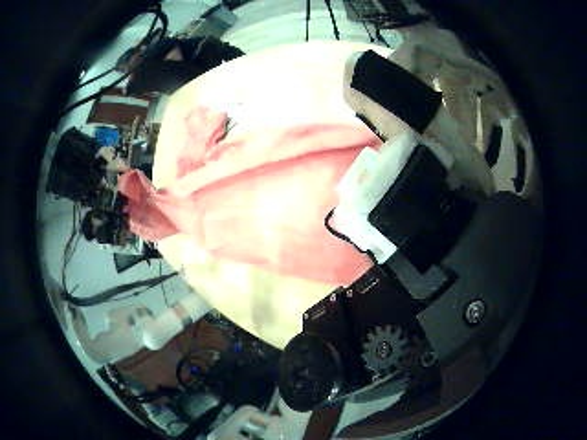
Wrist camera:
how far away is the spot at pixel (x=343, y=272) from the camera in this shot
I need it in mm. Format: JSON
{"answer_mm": 206}
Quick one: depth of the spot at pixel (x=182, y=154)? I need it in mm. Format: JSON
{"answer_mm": 323}
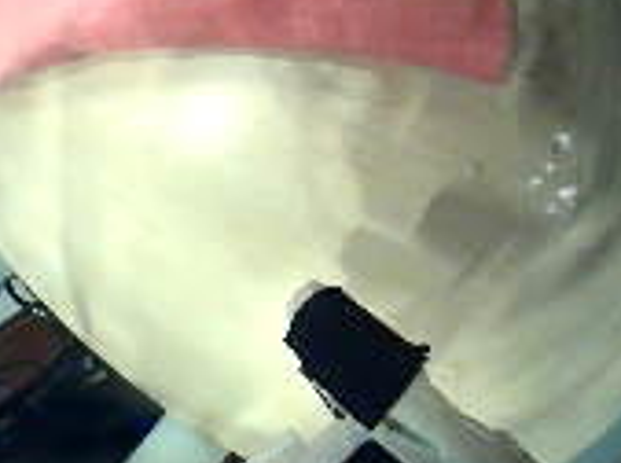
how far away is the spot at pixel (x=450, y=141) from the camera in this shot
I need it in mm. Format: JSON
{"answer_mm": 98}
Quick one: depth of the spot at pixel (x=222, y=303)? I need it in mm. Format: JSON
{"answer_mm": 156}
